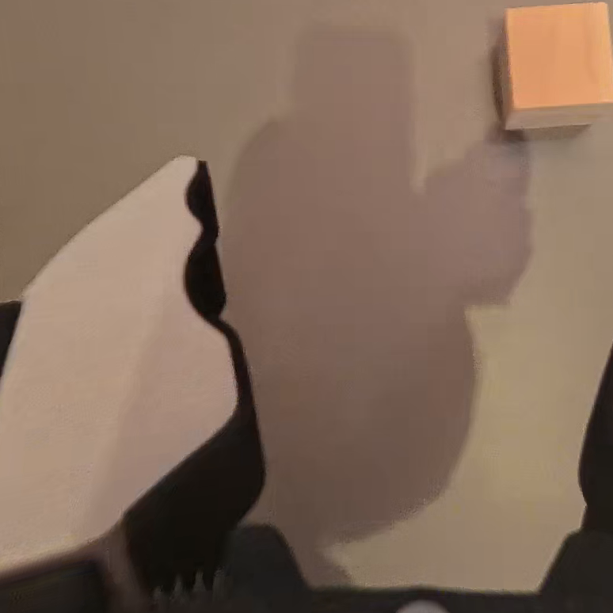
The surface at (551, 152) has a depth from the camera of 25.0 cm.
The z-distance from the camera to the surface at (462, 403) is 26.6 cm.
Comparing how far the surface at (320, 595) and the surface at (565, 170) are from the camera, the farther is the surface at (565, 170).
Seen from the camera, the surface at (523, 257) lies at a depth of 25.6 cm.
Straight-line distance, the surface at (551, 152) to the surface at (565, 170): 1.0 cm.
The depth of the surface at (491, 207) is 25.7 cm.
